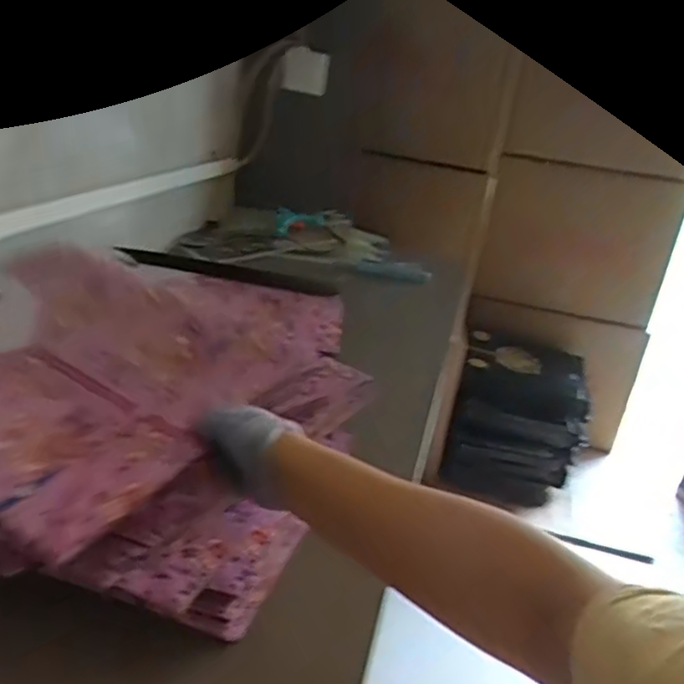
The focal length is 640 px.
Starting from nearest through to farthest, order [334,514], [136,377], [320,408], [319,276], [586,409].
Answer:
1. [334,514]
2. [136,377]
3. [320,408]
4. [319,276]
5. [586,409]

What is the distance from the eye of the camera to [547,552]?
1.265 ft

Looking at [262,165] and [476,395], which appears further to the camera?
[476,395]

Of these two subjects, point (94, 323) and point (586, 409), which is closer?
point (94, 323)

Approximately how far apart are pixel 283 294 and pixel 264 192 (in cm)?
58.9

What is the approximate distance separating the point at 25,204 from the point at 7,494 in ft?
1.80

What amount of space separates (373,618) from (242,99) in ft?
4.12

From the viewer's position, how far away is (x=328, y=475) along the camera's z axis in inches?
17.61

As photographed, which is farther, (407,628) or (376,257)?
(376,257)

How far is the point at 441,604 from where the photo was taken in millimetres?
419

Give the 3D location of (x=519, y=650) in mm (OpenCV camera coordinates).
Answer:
(110, 190, 394)

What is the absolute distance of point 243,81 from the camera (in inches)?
56.70

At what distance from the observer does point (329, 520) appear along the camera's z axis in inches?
17.82

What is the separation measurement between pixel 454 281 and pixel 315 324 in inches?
27.60

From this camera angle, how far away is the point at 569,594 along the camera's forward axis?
0.38 meters

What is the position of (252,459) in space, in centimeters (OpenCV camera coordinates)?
(-6.7, 8.9, 48.3)

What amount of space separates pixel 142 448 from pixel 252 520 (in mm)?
115

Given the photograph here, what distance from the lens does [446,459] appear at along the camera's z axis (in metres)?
1.80

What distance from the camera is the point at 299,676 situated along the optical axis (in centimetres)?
52.1

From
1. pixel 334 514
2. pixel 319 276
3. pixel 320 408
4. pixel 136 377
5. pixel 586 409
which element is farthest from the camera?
pixel 586 409

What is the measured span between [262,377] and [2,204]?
508mm

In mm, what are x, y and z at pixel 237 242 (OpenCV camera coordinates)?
(-235, -223, 1439)

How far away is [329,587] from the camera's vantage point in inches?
20.44
